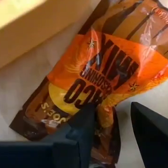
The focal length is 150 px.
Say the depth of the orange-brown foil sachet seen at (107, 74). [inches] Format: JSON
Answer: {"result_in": 3.6}
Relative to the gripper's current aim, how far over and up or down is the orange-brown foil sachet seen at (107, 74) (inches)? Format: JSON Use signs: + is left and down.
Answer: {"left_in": 0.2, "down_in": -1.1}
